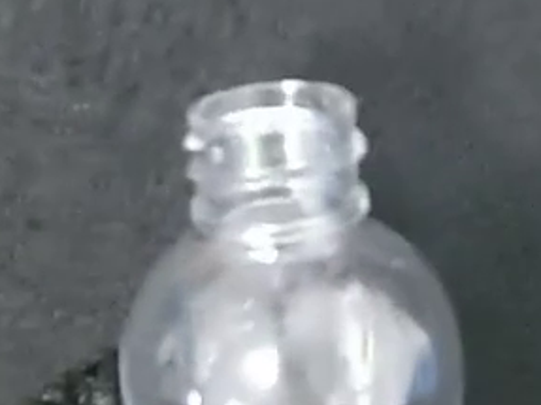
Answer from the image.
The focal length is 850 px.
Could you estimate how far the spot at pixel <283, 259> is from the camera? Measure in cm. The spot at pixel <283, 259> sits about 11.1 cm away.
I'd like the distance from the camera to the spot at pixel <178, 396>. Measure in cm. Looks like 11.0 cm.
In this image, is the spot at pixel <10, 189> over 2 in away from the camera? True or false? True
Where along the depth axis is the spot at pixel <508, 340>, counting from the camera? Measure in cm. Around 13.0 cm.
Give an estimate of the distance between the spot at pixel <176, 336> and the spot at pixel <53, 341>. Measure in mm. Around 23 mm.
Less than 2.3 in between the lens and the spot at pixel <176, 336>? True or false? False
